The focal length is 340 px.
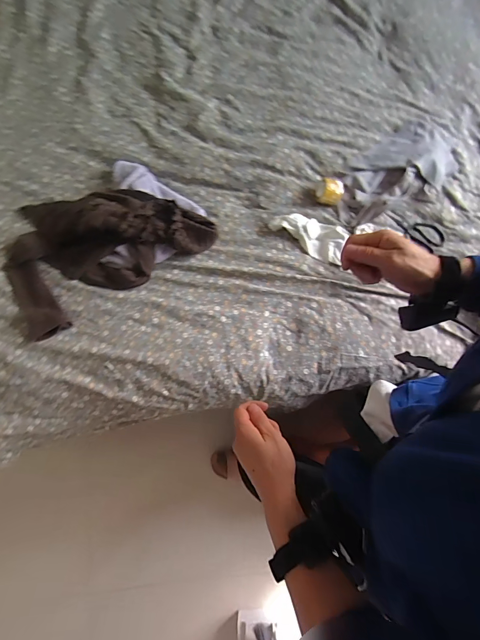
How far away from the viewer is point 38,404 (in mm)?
806

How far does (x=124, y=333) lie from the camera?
81.9cm

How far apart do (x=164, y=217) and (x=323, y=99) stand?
2.010 ft

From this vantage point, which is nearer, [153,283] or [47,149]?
[153,283]

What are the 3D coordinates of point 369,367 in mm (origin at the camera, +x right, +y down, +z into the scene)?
(318, 116, 824)

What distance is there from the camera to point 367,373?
0.83 meters

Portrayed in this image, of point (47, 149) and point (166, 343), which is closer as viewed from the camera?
point (166, 343)

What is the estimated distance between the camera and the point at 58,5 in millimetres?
1110

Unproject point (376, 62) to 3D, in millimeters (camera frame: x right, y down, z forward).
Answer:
(421, -793, 1039)

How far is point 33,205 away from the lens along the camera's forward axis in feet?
2.99

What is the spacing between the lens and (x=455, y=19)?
1.06m

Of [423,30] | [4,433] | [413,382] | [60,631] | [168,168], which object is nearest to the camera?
[413,382]

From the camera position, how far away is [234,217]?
93.1 centimetres

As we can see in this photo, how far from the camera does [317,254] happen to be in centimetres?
91.2

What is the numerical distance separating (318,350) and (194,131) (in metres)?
0.72

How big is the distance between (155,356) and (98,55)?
983 millimetres

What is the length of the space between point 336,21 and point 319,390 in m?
1.15

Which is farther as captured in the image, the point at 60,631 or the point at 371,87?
the point at 60,631

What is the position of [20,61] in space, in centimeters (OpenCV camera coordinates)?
(-68.3, -80.4, 105.0)

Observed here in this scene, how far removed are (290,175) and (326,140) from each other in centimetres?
14.9

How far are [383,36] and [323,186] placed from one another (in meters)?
0.59

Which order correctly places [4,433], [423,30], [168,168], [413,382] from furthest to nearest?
[423,30]
[168,168]
[4,433]
[413,382]

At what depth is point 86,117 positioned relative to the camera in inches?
38.54
